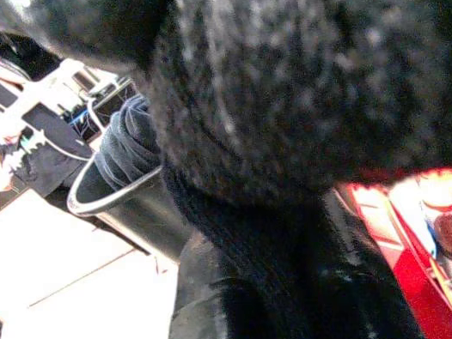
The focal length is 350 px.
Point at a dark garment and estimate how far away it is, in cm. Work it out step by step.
Location: (130, 153)
Opposite edges: (112, 117), (145, 173)
Apparent size = sqrt((145 - 112)**2 + (173 - 117)**2) = 65 px
True size ~ 6.7 cm
Depth = focal length * true size / apparent size = 350 * 6.7 / 65 = 36.1 cm
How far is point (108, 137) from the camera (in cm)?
35.4
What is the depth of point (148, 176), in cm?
35.1
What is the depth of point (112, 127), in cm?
35.1
